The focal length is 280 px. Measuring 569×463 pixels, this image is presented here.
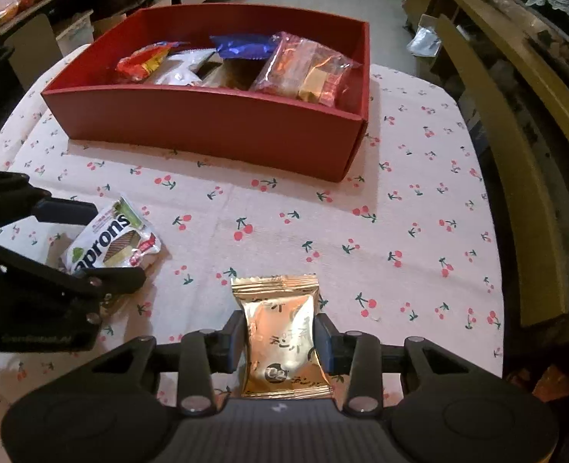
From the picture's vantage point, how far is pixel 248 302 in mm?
143

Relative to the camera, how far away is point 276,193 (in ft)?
0.701

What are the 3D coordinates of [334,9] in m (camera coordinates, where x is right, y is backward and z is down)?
(0.265, -1.140, -1.162)

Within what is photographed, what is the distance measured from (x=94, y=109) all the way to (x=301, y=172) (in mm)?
185

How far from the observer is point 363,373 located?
0.067 metres

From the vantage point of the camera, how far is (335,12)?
3.657 feet

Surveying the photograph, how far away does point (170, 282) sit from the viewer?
0.179m

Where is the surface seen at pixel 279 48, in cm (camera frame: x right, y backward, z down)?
(-0.3, -18.1, -13.7)

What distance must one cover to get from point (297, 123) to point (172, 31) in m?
0.268

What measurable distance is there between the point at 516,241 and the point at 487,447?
0.286 metres

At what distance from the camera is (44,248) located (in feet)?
0.585

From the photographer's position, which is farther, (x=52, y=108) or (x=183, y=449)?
(x=52, y=108)

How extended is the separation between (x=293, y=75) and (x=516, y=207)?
265 mm

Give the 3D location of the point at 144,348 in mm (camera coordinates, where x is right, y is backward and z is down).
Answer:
(-43, -75, 35)

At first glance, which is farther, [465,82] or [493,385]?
[465,82]

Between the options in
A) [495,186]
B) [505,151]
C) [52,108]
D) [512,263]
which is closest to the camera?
[52,108]

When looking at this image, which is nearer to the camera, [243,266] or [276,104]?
[276,104]

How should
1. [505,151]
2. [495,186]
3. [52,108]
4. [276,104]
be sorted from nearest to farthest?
[276,104]
[52,108]
[505,151]
[495,186]

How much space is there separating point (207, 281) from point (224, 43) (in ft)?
0.694

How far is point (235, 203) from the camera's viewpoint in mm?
208

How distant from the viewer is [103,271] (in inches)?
5.23

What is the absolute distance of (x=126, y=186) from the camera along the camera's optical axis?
20.8cm

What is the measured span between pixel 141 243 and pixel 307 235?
0.114m
